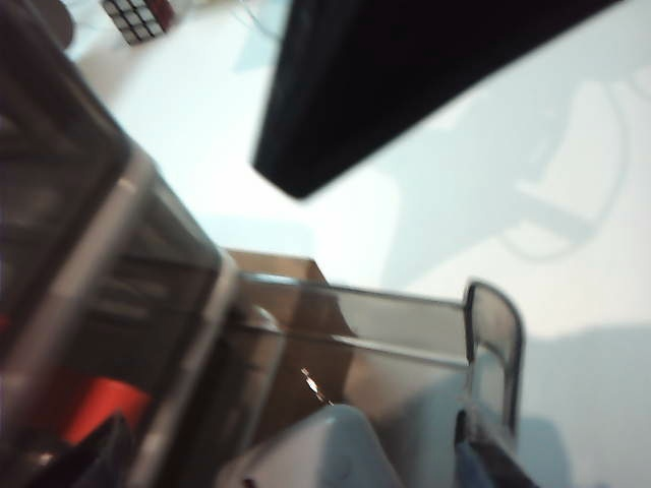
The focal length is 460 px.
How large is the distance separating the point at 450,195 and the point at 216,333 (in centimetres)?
23.4

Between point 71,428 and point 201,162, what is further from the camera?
point 201,162

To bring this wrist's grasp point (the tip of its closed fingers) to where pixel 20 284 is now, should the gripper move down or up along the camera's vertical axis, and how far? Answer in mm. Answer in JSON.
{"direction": "up", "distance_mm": 30}

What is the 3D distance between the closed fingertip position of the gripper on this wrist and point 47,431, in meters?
0.06

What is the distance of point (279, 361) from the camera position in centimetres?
20.3

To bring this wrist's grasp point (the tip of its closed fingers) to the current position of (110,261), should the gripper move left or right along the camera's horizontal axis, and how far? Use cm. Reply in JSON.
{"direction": "left", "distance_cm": 4.5}

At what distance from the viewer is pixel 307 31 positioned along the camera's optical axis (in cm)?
7.3

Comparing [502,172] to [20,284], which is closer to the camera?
[20,284]

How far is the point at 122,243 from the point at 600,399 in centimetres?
24.0

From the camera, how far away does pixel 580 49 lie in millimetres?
393

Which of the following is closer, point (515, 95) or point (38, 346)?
point (38, 346)

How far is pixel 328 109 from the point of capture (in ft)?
0.25

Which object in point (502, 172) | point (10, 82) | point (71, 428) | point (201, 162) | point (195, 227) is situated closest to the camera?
point (10, 82)

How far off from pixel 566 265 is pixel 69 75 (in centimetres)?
27.6

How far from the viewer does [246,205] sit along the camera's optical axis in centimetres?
39.2

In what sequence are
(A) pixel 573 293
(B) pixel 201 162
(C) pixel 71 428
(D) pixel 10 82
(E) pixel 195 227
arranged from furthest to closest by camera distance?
(B) pixel 201 162 > (A) pixel 573 293 > (E) pixel 195 227 > (C) pixel 71 428 > (D) pixel 10 82

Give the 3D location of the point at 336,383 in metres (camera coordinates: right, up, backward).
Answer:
(0.001, -0.077, -0.257)

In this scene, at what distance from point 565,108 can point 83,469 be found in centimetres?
38.5

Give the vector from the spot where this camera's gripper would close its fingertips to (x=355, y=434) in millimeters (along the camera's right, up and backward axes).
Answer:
(16, -26, -61)

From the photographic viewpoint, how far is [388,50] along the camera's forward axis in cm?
7.3

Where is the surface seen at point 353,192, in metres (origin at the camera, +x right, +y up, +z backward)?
(0.015, 0.042, -0.368)

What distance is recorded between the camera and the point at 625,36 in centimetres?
38.9

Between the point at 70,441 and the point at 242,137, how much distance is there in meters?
0.37

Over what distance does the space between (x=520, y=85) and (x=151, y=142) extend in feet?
1.18

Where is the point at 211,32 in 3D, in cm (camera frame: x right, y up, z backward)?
(-15.7, 27.2, -59.2)

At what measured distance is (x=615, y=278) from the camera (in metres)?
0.27

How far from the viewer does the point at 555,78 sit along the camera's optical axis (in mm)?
380
